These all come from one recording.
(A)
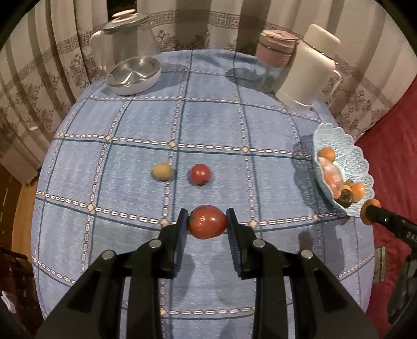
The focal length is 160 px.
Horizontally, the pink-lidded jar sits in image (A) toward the right.
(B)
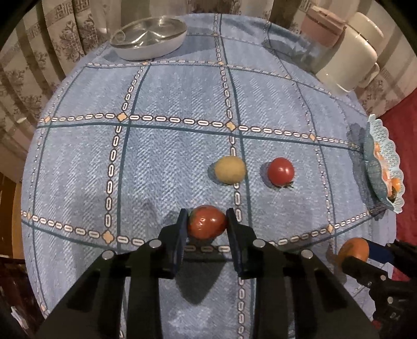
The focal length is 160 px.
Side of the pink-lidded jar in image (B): right.
